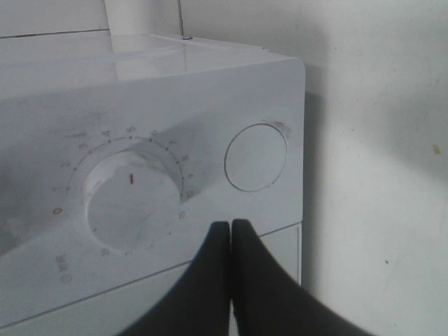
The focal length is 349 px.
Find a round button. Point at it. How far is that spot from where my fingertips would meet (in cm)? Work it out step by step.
Where the fingertips would meet: at (224, 245), depth ~ 12.0 cm
Round button: at (256, 158), depth ~ 17.2 cm
Ahead = object depth - fingertip depth = 17.2 - 12.0 = 5.2 cm
Right of the fingertips ~ 1.6 cm
Down from the fingertips ~ -3.0 cm
Total distance = sqrt(ahead**2 + right**2 + down**2) = sqrt(5.2**2 + 1.6**2 + (-3.0)**2) = 6.2 cm
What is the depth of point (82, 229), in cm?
14.9
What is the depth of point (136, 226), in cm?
14.0
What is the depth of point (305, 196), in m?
0.215
